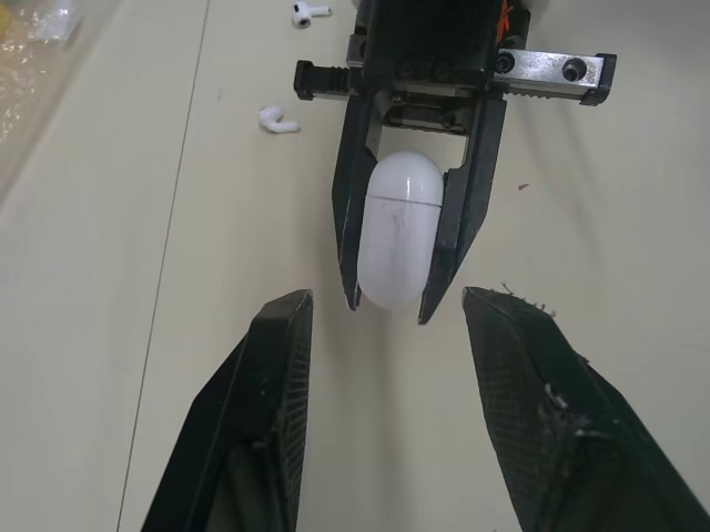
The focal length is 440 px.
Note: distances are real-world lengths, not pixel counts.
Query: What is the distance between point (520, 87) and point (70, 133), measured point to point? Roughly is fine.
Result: 15 in
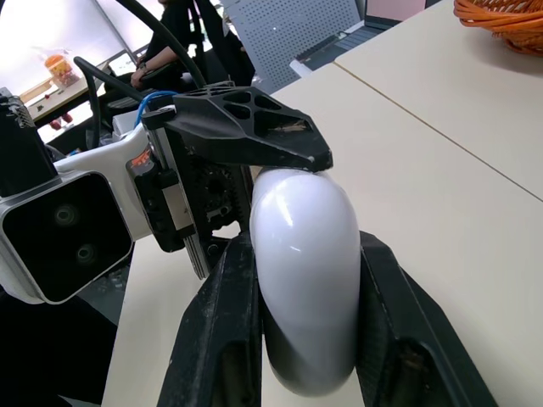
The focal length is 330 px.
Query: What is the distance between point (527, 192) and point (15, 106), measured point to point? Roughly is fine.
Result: 13 in
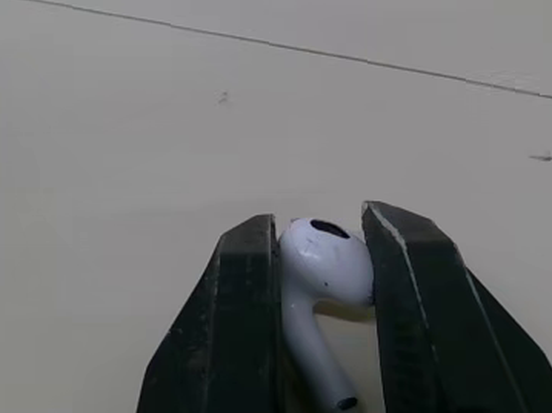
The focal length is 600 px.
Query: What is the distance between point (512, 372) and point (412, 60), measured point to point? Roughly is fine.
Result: 4 in
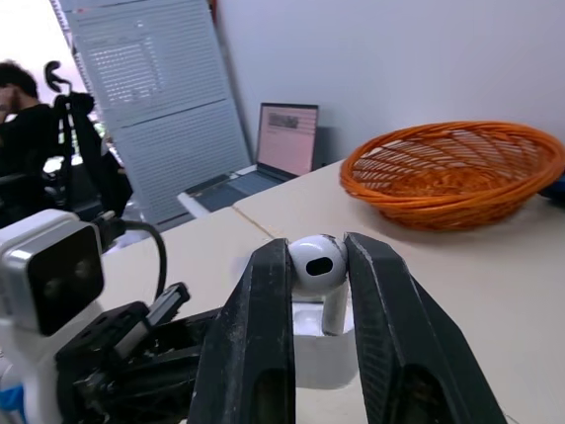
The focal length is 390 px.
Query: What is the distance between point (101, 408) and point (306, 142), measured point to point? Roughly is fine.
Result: 38 in
